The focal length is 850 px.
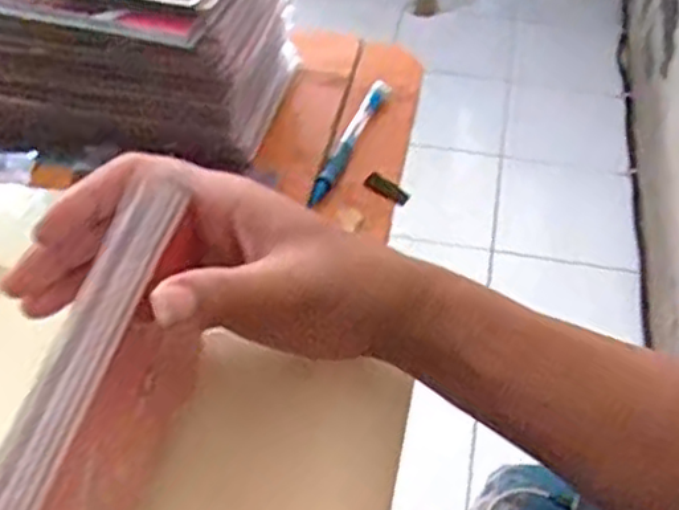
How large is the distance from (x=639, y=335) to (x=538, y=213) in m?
0.347

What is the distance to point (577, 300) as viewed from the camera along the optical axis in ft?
5.513

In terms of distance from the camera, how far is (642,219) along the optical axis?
178.9 cm

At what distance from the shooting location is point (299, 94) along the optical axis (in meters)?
0.620

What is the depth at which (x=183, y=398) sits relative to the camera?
0.413 m

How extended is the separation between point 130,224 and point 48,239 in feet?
0.127

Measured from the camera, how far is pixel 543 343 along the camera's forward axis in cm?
41.6

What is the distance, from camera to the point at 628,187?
1861 millimetres

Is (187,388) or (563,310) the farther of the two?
(563,310)

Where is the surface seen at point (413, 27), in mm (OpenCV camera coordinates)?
(230, -703, 2631)

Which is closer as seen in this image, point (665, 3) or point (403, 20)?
point (665, 3)

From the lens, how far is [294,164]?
0.606 m

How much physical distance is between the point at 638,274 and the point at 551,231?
8.57 inches

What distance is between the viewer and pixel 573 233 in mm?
1788

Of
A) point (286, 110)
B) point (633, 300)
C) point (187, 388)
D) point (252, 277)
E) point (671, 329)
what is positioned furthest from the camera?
point (633, 300)

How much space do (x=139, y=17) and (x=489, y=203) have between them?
5.008 ft

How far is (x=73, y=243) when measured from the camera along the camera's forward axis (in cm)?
36.6

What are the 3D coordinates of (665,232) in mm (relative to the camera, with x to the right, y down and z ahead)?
(627, -44, 1598)

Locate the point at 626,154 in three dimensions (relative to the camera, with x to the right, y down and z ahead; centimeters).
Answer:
(72.0, -25.3, 209.0)

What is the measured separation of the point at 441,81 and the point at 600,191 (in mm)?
1024

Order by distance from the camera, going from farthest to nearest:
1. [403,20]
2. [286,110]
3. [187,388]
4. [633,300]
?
[403,20]
[633,300]
[286,110]
[187,388]

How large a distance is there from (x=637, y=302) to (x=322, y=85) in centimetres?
121.6
